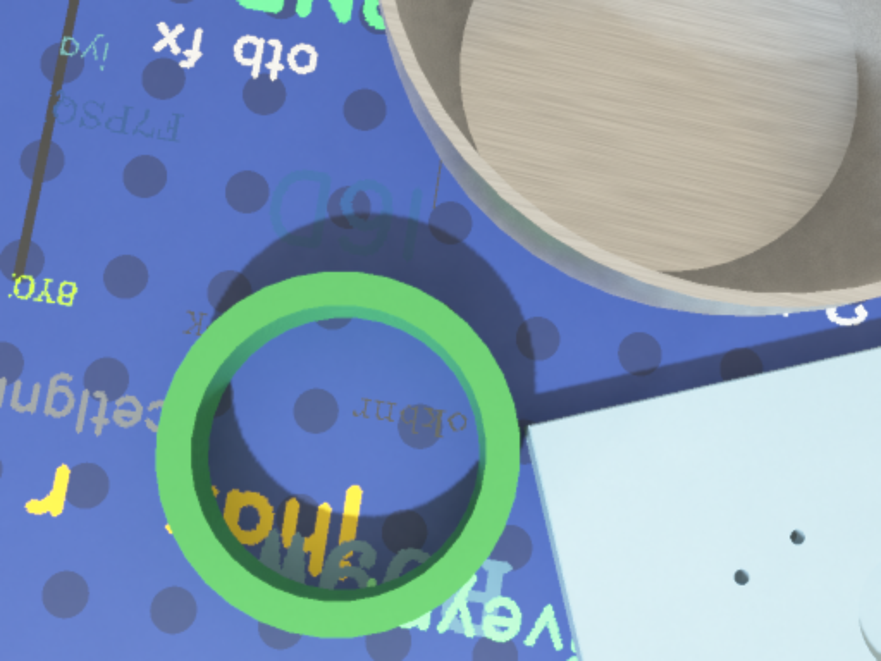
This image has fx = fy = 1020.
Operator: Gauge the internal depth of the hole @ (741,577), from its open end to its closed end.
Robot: 0.6 centimetres.
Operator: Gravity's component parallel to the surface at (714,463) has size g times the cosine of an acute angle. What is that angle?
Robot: 90°.
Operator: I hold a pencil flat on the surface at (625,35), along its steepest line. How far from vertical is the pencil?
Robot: 90°.
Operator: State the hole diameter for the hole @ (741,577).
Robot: 0.4 centimetres.
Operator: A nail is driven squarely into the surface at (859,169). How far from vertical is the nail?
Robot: 67°.
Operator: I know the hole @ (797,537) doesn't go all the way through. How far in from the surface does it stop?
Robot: 0.6 centimetres.
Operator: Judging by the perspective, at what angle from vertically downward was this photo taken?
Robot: 8°.
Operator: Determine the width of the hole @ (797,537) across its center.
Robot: 0.4 centimetres.
